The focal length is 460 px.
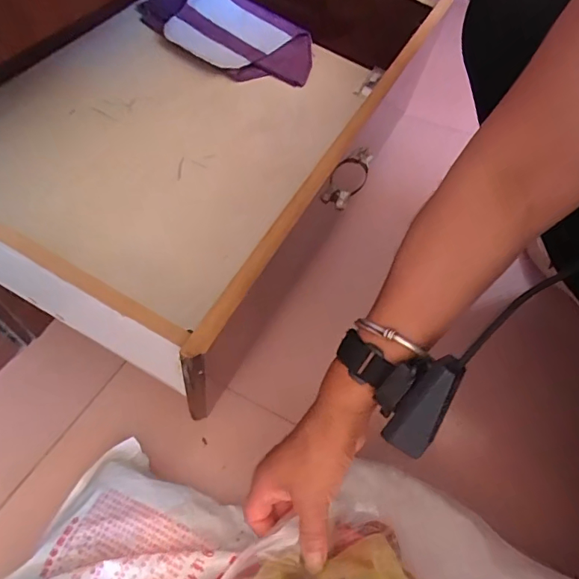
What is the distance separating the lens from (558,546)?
496mm

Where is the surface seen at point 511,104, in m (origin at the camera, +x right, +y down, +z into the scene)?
(0.132, -0.110, 0.264)

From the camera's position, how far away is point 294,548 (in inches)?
14.15

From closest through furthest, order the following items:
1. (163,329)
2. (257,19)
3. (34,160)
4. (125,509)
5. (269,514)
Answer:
(163,329) < (269,514) < (125,509) < (34,160) < (257,19)

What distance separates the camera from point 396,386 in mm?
311

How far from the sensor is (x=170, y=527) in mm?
406

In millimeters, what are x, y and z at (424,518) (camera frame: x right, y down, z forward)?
(116, 196, 395)

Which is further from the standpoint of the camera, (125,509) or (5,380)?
(5,380)

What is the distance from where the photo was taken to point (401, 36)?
2.232 ft

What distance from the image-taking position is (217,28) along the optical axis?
66.3 centimetres

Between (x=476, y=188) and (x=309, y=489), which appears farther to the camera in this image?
(x=309, y=489)

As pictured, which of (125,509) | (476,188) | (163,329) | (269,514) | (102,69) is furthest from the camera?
(102,69)

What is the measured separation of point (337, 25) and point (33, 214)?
0.48 m

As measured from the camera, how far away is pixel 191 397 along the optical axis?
444 millimetres

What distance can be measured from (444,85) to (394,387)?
0.60m

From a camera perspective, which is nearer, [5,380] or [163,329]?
[163,329]

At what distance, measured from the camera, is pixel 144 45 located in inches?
24.85

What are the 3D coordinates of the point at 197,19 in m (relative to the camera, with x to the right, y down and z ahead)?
(-0.133, -0.393, 0.659)

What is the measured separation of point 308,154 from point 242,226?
14.8cm

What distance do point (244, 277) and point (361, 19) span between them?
50.6cm

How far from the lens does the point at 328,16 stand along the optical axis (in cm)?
65.3

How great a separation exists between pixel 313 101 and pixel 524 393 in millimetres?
483

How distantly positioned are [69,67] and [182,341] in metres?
0.50
